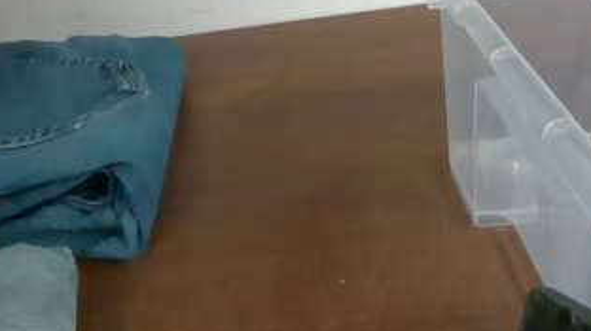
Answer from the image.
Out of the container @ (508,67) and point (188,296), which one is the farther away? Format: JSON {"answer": "point (188,296)"}
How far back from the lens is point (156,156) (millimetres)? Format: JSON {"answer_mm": 390}
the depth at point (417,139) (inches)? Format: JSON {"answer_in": 17.0}
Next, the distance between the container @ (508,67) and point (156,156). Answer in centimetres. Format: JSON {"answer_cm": 23.0}
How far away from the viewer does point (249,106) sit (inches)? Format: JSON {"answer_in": 19.2}
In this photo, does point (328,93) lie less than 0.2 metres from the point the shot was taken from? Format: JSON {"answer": false}
